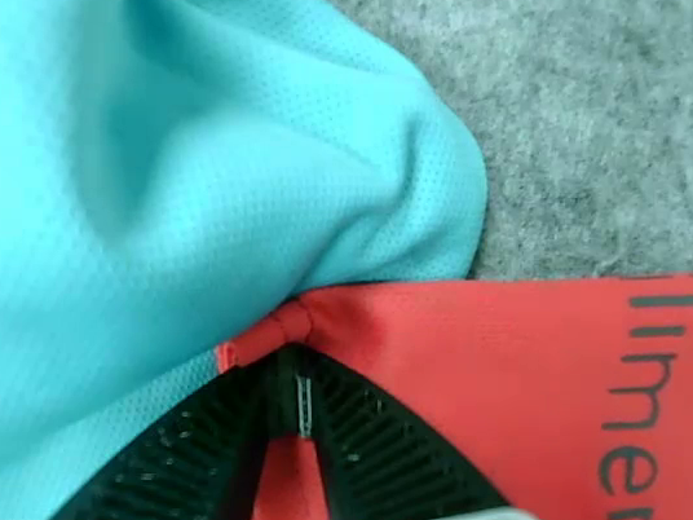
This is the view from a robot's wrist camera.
Can you see whether pixel (504, 4) or the teal shirt seen at (151, 154) is farther from the camera?
A. the teal shirt seen at (151, 154) B. pixel (504, 4)
B
Which has more distance from the camera: pixel (394, 224) or pixel (31, 177)?
A. pixel (394, 224) B. pixel (31, 177)
A
Range to pixel (318, 105)?
A. 6 centimeters B. 26 centimeters C. 12 centimeters D. 3 centimeters
C
Straight-line distance, pixel (438, 122) to the teal shirt seen at (151, 154)?
A. 11 centimeters B. 19 centimeters C. 6 centimeters D. 35 centimeters
C
How much farther off is pixel (438, 122) than pixel (38, 195)?
A. 6 centimeters B. 3 centimeters
B
Quick sanity check: pixel (180, 215) more than 21 centimeters out from the camera?
A. Yes B. No
B
Kindly provide the distance between pixel (38, 195) and pixel (318, 105).
A. 6 centimeters B. 4 centimeters
A
Report the point-to-point distance between pixel (504, 4) and pixel (31, 177).
A. 18 centimeters B. 6 centimeters C. 31 centimeters D. 11 centimeters
D
